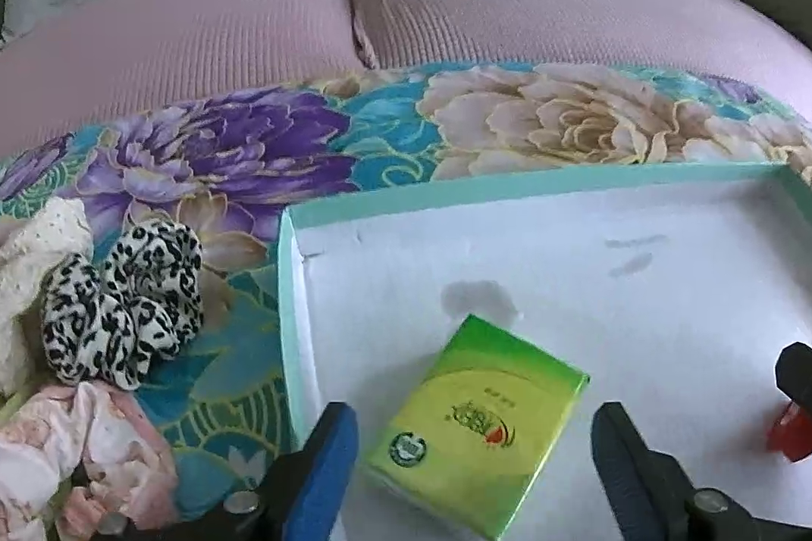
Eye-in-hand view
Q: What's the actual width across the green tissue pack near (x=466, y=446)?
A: 4.5 centimetres
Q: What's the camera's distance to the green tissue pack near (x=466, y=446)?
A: 13.3 centimetres
